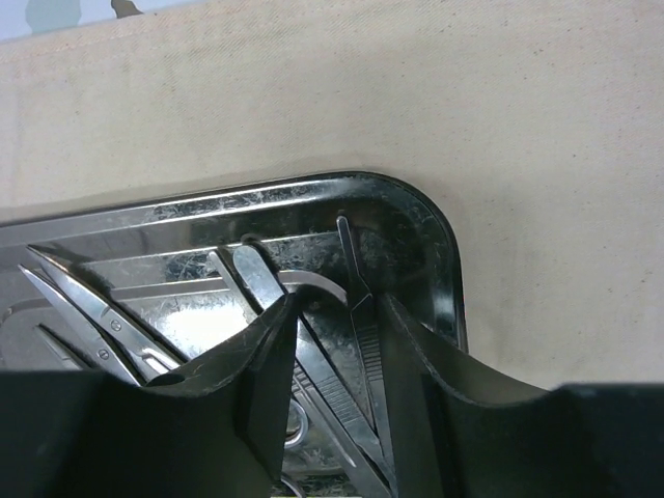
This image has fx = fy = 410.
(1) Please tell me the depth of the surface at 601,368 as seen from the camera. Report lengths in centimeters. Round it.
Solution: 14cm, roughly.
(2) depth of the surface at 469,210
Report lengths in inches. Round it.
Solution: It's roughly 5in from the lens.
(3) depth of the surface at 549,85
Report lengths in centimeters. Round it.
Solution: Roughly 12cm.
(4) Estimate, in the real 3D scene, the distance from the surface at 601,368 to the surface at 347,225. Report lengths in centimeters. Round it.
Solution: Somewhere around 10cm.
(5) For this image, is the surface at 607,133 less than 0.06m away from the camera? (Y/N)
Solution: N
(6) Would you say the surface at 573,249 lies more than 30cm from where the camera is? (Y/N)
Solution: N
